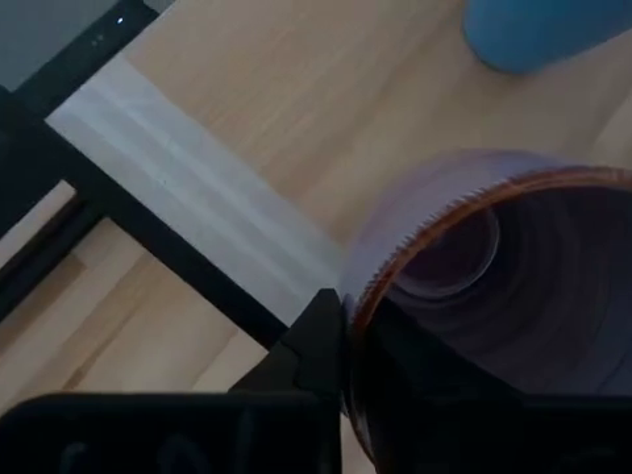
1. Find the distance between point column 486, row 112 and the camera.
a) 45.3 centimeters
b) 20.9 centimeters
b)
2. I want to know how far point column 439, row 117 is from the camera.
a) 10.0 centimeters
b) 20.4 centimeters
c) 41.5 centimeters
b)
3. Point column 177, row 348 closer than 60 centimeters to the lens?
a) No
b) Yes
b)
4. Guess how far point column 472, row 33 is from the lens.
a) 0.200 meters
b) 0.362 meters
a)
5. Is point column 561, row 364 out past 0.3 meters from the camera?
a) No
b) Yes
a)
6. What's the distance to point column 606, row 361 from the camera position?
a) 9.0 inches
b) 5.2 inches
b)
